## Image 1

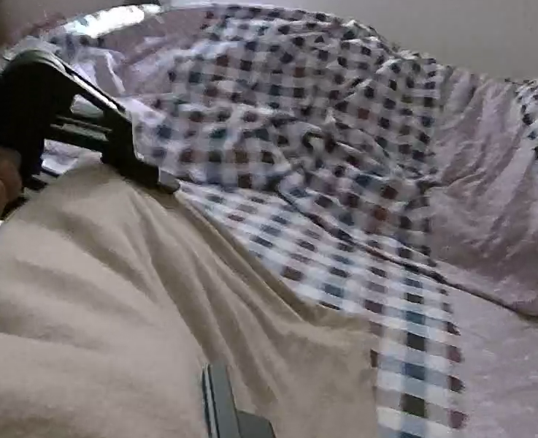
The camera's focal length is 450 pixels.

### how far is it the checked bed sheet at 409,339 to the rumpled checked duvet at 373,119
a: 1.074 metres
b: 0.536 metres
b: 0.536 metres

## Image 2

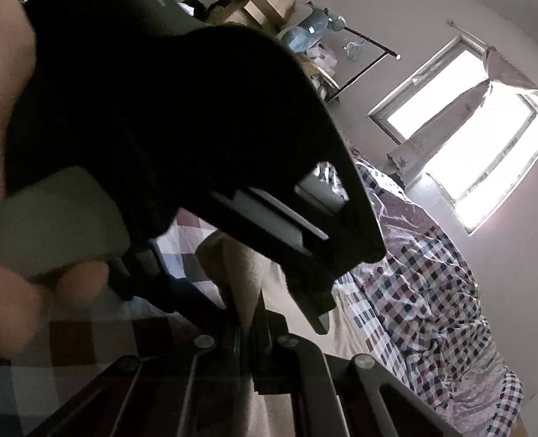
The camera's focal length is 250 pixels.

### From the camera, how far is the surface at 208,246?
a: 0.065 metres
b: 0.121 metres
b: 0.121 metres

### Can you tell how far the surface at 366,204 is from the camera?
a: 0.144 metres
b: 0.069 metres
b: 0.069 metres

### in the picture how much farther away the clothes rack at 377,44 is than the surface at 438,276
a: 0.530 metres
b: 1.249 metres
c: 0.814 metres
a: 0.530 metres

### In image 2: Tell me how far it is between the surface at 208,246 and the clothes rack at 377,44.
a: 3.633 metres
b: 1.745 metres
b: 1.745 metres

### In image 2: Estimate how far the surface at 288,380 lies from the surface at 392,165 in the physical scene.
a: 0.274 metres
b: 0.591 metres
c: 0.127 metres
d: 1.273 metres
d: 1.273 metres

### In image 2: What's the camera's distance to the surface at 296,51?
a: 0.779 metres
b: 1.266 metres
b: 1.266 metres

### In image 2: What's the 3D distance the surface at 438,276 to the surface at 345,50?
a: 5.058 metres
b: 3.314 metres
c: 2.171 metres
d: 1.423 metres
d: 1.423 metres

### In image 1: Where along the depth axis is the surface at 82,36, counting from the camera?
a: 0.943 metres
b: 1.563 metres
a: 0.943 metres

